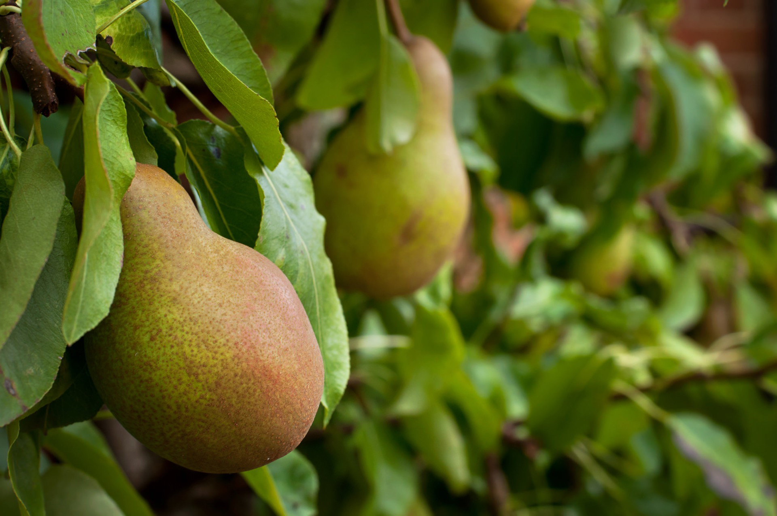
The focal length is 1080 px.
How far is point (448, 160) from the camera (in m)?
0.502
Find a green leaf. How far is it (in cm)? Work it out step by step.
Position in the image: (303, 262)
Edge pixels: (254, 153), (331, 417)
Size in the image = sqrt((331 - 254)**2 + (417 - 153)**2) = 275 px
Physical size ~ 9.3 cm
Depth = focal length * physical size / size in the image = 1080 * 9.3 / 275 = 36.5 cm
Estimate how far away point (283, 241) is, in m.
0.361
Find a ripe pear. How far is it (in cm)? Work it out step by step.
Position in the image: (202, 339)
Edge pixels: (136, 166), (258, 465)
Size in the image = sqrt((258 - 136)**2 + (465 - 166)**2) = 323 px
Physical size ~ 9.4 cm
Depth = focal length * physical size / size in the image = 1080 * 9.4 / 323 = 31.4 cm
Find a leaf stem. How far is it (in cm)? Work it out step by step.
Position in the image: (200, 105)
Edge pixels: (162, 69), (238, 136)
Size in the image = sqrt((238 - 162)**2 + (136 - 69)**2) = 101 px
Physical size ~ 3.5 cm
Depth = focal length * physical size / size in the image = 1080 * 3.5 / 101 = 37.4 cm
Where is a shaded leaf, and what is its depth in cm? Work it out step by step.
Position in the image: (99, 207)
Edge pixels: (88, 330), (97, 64)
Size in the image = sqrt((97 - 88)**2 + (330 - 64)**2) = 266 px
Physical size ~ 7.4 cm
Depth = focal length * physical size / size in the image = 1080 * 7.4 / 266 = 30.0 cm
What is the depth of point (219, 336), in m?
0.312
